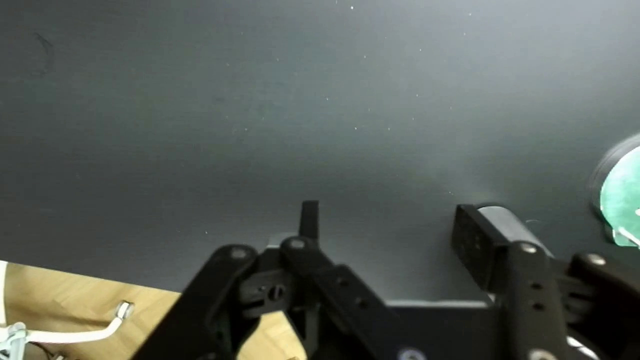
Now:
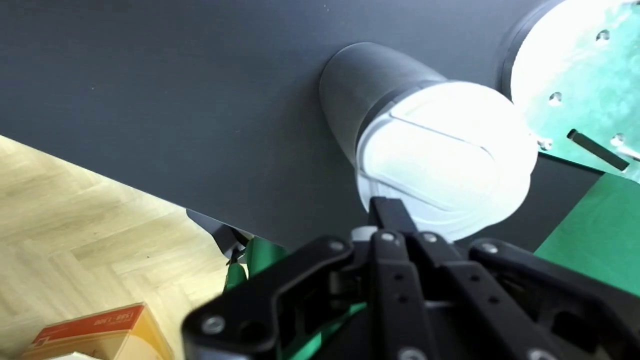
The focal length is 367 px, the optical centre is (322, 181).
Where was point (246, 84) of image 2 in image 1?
[405, 247]
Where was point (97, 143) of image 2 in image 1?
hidden
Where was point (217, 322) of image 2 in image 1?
on the gripper
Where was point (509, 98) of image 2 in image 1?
[602, 215]
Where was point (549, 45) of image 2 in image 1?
[626, 179]
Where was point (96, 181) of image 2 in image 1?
hidden
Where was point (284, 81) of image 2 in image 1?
[430, 239]
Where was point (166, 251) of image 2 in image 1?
hidden
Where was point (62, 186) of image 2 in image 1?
hidden
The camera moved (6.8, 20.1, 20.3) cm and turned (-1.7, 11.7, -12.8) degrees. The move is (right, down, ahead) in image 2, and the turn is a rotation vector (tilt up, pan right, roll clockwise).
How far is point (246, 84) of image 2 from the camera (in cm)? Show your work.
In image 1: (405, 247)
Lens distortion: small
Without the rotation = (405, 247) rotated by (1.7, -11.7, 12.8) degrees = (314, 243)
Parallax in y = 243 − 84 = 159 px
Pixels from centre = 243 − 181 = 62 px
Depth = (focal length × move down − pixels from centre × move ahead) ÷ parallax = (367 × 20.1 − 62 × 20.3) ÷ 159 = (7376.7 − 1258.6) ÷ 159 = 6118.1 ÷ 159 = 38.5 cm
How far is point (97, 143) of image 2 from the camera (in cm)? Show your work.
In image 1: hidden, so can't triangulate
Depth by eye ≈ 40.1 cm
